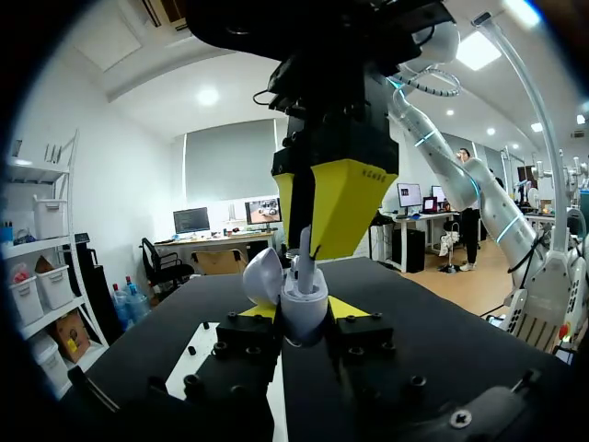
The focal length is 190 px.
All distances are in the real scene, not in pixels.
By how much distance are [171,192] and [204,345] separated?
127.84 inches

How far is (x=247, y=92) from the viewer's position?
197.2 centimetres

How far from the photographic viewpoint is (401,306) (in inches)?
12.72

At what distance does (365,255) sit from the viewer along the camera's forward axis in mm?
3053

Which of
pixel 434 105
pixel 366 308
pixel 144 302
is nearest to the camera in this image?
pixel 366 308

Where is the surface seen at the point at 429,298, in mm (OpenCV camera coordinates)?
(262, 154, 321)

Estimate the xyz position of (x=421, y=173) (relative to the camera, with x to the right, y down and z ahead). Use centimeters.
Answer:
(215.2, -93.7, 300.2)

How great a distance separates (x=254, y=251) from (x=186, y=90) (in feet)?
7.231

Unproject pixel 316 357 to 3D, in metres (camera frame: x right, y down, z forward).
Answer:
(0.018, 0.186, 0.225)

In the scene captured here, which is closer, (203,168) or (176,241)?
(176,241)

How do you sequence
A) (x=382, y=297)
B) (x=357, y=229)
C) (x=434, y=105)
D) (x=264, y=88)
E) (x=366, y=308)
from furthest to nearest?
1. (x=434, y=105)
2. (x=264, y=88)
3. (x=382, y=297)
4. (x=366, y=308)
5. (x=357, y=229)

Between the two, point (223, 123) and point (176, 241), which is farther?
point (223, 123)

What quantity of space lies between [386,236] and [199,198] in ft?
9.716

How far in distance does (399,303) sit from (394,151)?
0.369m

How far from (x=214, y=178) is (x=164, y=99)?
149.0 cm

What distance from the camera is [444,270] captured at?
193.3 centimetres

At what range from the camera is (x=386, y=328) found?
6.9cm

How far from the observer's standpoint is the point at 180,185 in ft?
8.795

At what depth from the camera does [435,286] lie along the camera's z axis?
5.333ft

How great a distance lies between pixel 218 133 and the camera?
8.920 feet

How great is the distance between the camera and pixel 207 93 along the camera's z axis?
1.769 metres

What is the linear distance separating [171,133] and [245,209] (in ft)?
6.329

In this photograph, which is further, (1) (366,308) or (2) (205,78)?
(2) (205,78)
